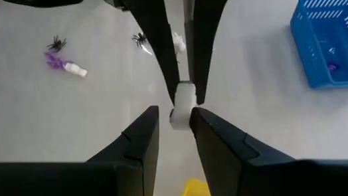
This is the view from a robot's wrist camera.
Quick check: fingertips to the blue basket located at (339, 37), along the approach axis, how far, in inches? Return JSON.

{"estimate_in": 10.5}

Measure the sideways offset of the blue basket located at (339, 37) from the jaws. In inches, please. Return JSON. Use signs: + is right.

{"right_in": 11.3}

